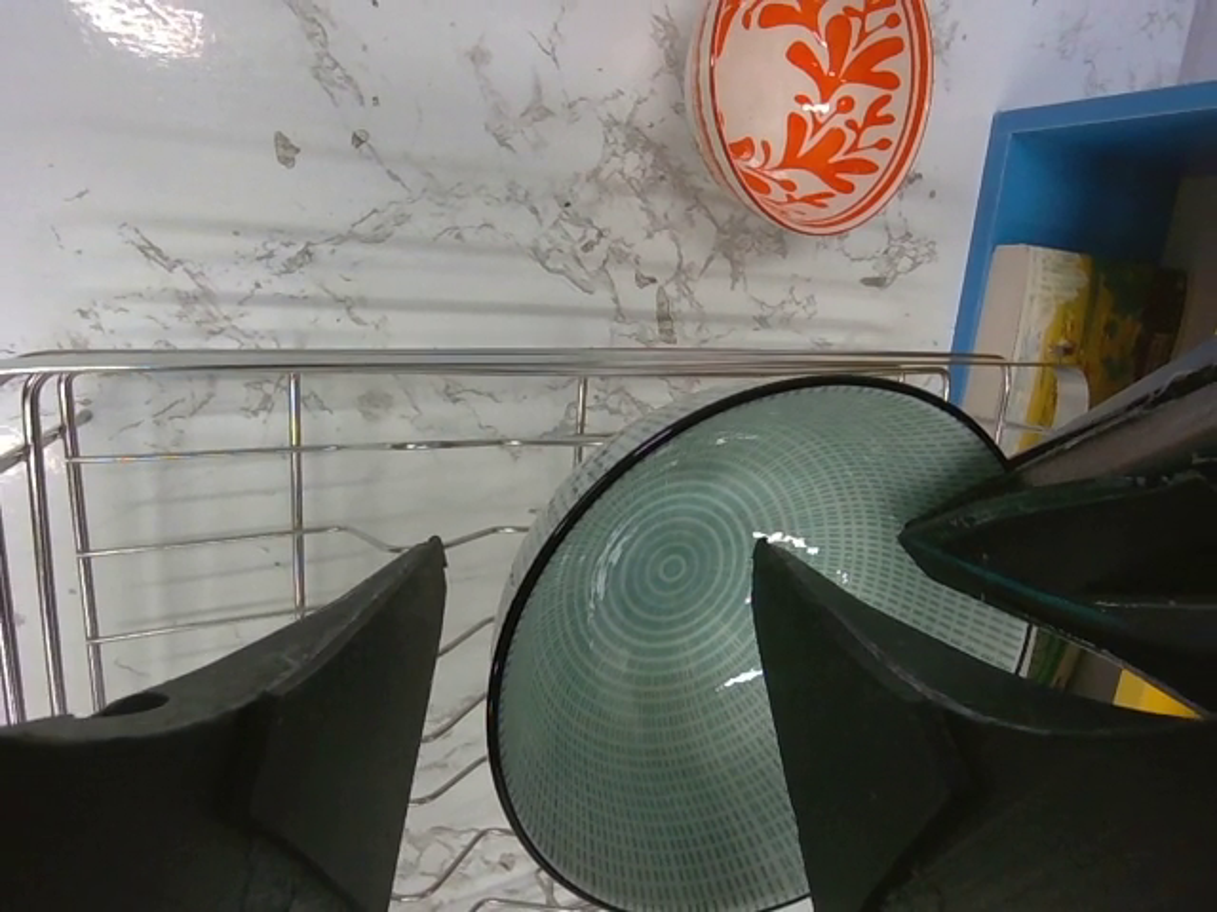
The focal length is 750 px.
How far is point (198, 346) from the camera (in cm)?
25.0
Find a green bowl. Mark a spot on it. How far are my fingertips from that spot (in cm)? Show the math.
Where the fingertips would meet: pixel (595, 561), depth: about 14.9 cm
Green bowl: pixel (636, 764), depth: about 16.6 cm
Ahead = object depth - fingertip depth = 16.6 - 14.9 = 1.7 cm
Right of the fingertips: about 0.9 cm
Down from the fingertips: about 4.8 cm
Straight-line distance = sqrt(ahead^2 + right^2 + down^2) = sqrt(1.7^2 + 0.9^2 + 4.8^2) = 5.2 cm
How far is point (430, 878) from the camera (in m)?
0.355
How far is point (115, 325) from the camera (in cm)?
23.7
